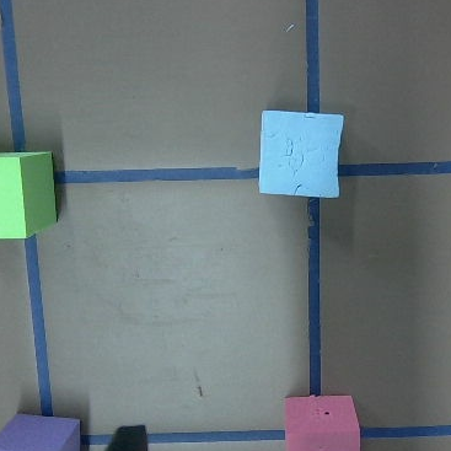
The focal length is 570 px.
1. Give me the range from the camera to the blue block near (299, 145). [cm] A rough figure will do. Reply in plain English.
Along the camera's viewing axis, the blue block near (299, 145) is 41 centimetres out.
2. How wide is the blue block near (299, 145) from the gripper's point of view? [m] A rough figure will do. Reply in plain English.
The blue block near (299, 145) is roughly 0.05 metres across.
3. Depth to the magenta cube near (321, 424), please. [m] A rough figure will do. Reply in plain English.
The estimated depth of the magenta cube near (321, 424) from the camera is 0.47 metres.
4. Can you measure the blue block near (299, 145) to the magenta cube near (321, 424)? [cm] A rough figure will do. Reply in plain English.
Measured in 3D, the distance from the blue block near (299, 145) to the magenta cube near (321, 424) is 23 centimetres.
